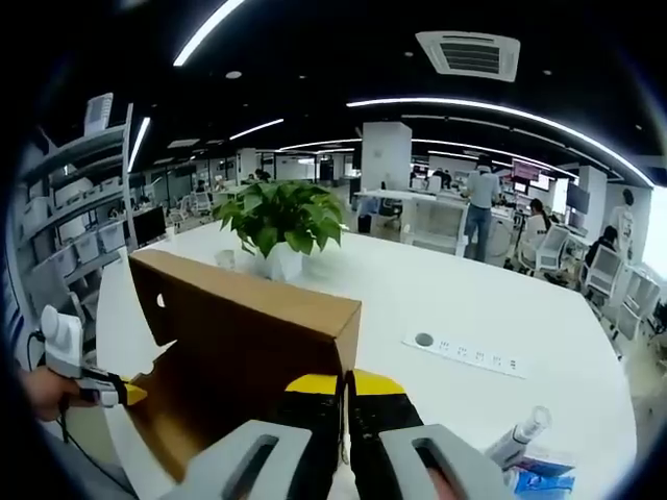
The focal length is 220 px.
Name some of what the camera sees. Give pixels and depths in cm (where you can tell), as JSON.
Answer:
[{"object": "bottle", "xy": [518, 436]}, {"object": "potted plant", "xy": [279, 221], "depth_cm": 54.7}, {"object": "power strip", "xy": [464, 353], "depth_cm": 38.0}, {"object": "shoe box", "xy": [250, 333]}, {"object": "blue pack", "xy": [542, 479]}]

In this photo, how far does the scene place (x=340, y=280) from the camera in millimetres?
665

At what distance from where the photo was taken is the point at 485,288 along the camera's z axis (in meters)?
0.63

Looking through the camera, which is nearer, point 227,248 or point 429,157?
point 227,248

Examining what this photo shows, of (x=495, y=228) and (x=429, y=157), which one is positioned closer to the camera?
(x=495, y=228)

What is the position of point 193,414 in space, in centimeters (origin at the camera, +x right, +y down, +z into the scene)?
(-24.0, 23.1, 22.9)

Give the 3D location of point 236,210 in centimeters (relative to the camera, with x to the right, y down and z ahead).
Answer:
(-30.2, -16.0, 54.5)

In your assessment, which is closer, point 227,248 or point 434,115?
point 227,248

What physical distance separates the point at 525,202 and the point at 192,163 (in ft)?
23.85

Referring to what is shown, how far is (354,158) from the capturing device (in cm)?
517.3

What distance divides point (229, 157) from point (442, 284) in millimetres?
6364

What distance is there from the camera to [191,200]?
159.01 inches

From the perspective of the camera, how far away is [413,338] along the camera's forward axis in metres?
0.44

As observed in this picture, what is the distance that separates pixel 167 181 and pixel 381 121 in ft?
18.80

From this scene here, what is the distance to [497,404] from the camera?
0.836 ft

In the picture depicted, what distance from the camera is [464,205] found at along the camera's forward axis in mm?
1430

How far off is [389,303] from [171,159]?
6.44m

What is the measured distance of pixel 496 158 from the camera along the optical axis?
4258 millimetres
